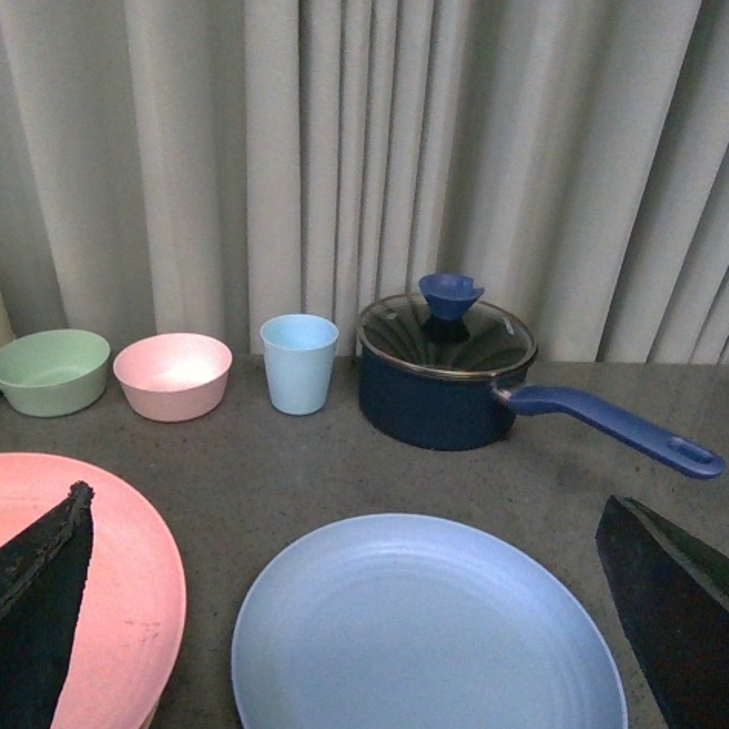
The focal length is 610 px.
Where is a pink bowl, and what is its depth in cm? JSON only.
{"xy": [172, 375], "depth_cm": 66.3}
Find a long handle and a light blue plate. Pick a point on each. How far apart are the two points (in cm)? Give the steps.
Long handle: at (691, 459), depth: about 41.5 cm
Light blue plate: at (390, 625), depth: about 39.7 cm
Gap across the image: about 23.4 cm
Depth gap = 41.5 - 39.7 = 1.8 cm
Straight-line distance = sqrt(gap across the image^2 + depth gap^2) = sqrt(23.4^2 + 1.8^2) = 23.5 cm
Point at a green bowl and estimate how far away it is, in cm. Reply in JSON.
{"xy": [29, 369], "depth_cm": 65.0}
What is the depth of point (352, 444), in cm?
57.8
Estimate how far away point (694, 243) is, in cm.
66.6
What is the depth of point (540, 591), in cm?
40.8
